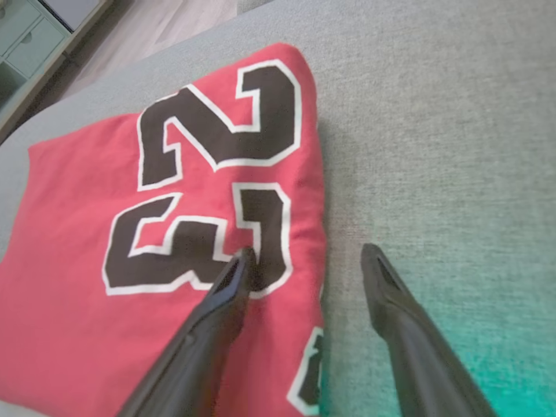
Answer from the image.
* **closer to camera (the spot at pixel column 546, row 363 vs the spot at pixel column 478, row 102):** the spot at pixel column 546, row 363
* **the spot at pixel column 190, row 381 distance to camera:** 60 mm
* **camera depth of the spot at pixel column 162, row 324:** 93 mm
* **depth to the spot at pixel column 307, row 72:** 115 mm
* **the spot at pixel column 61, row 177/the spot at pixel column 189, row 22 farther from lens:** the spot at pixel column 189, row 22
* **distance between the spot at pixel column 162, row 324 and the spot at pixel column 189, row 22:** 1789 mm
